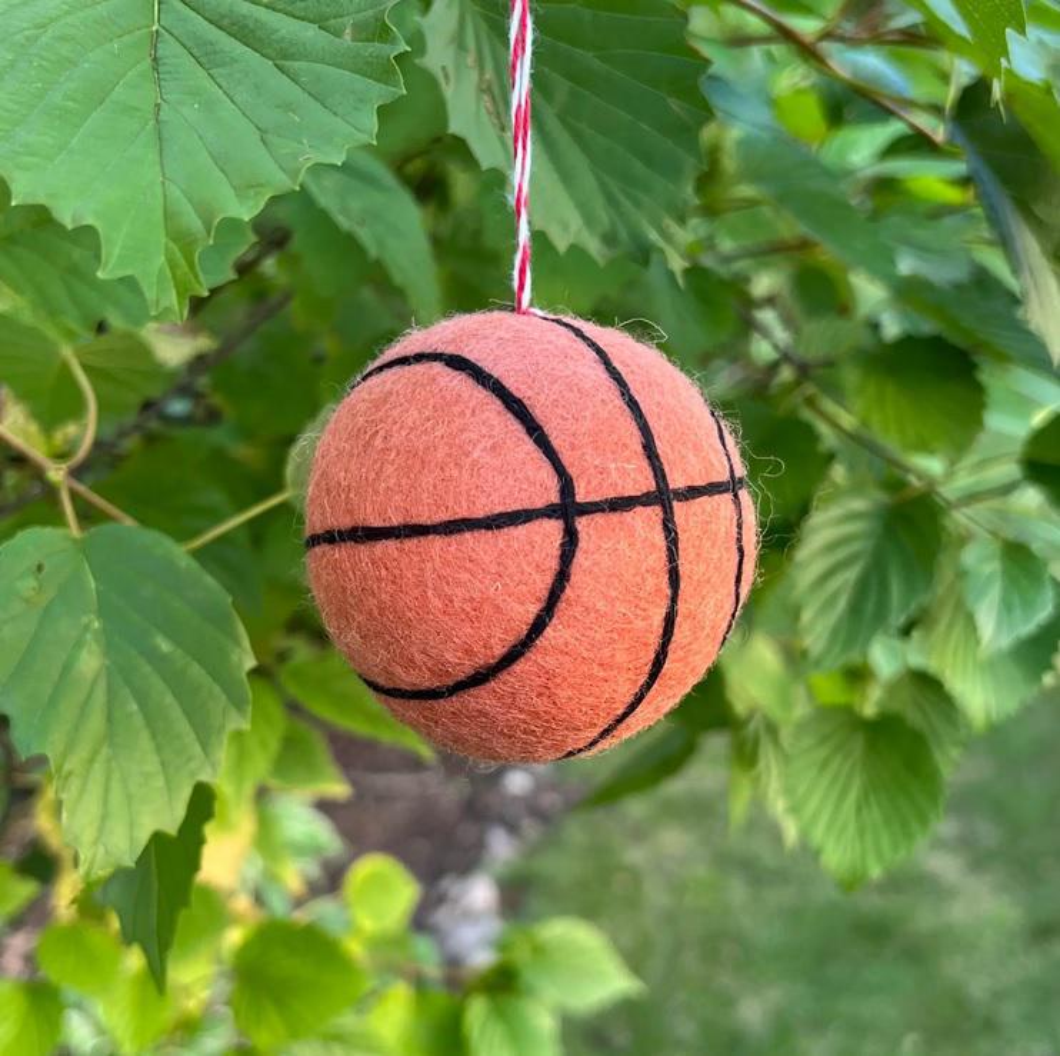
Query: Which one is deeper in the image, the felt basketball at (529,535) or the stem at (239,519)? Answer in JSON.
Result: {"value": "stem"}
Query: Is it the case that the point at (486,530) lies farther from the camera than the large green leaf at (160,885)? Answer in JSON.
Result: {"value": false}
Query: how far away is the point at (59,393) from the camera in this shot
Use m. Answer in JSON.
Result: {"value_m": 0.332}
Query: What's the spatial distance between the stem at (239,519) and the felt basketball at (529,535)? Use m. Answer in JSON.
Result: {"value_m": 0.095}
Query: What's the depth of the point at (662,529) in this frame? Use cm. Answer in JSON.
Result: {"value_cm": 22.9}
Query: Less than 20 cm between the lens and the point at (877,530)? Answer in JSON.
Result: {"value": false}
